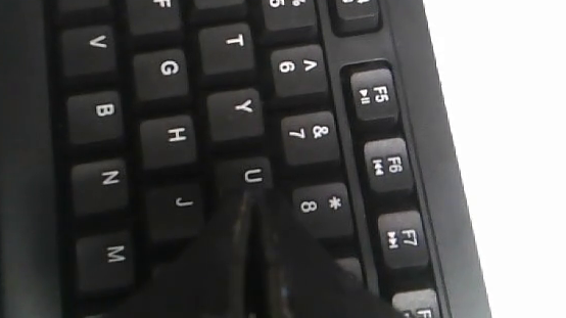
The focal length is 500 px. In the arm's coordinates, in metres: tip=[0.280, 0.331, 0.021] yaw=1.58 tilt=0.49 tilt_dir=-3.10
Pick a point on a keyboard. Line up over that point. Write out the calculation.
Keyboard: at (22, 143)
Spot straight below the gripper: (253, 246)
Gap right in the image ≈ -0.063 m
Gap up in the image ≈ 0.027 m
Image right, in the arm's axes = (cos(yaw), sin(yaw)) = (cos(1.58), sin(1.58)) = (-0.009, 1.000)
Image up, in the arm's axes = (-sin(yaw), cos(yaw)) = (-1.000, -0.009)
Move = gap right * image right + gap up * image up = -0.063 * (-0.009, 1.000) + 0.027 * (-1.000, -0.009) = (-0.026, -0.063) m
Target = tip + move = (0.280, 0.331) + (-0.026, -0.063) = (0.254, 0.268) m
Length of the move = sqrt((-0.026)^2 + (-0.063)^2) = 0.068 m
Lined up to begin with (within 0.02 m)? 0.068 >= 0.02, so no
